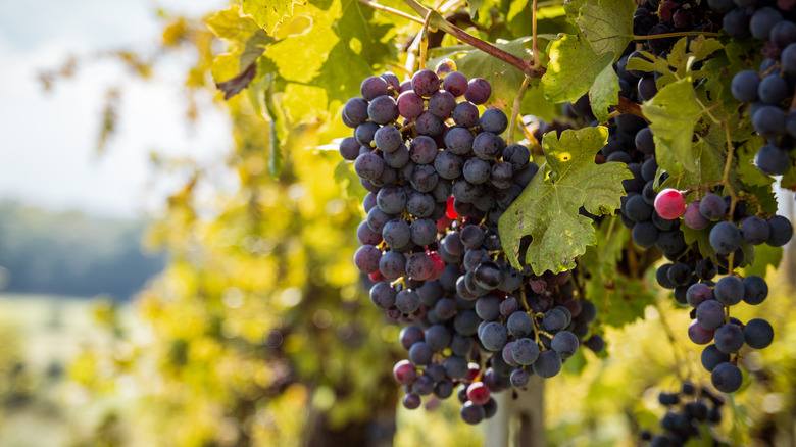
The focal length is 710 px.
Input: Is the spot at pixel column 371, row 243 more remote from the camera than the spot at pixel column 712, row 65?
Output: Yes
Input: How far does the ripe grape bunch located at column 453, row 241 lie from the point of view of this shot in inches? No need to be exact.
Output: 16 inches
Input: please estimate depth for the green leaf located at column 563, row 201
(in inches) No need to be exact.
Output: 15 inches
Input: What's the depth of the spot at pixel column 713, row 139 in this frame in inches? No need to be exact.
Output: 14 inches
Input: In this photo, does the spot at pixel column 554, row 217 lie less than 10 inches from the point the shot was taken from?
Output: No
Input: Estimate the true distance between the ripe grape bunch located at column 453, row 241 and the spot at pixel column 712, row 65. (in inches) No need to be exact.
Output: 6 inches
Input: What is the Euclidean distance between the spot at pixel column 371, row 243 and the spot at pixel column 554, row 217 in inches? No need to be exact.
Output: 4 inches
